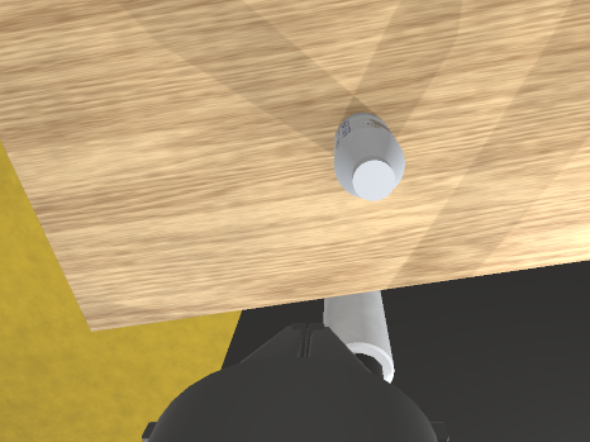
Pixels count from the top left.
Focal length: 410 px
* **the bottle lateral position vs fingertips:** right: 3.5 cm
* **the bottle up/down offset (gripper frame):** up: 4.4 cm
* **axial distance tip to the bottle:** 14.4 cm
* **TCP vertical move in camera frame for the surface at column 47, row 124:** up
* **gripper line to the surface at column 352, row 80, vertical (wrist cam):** up: 8.9 cm
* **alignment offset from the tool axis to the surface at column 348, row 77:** right: 2.5 cm / up: 9.1 cm
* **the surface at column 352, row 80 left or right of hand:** right
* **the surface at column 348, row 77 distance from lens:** 39.2 cm
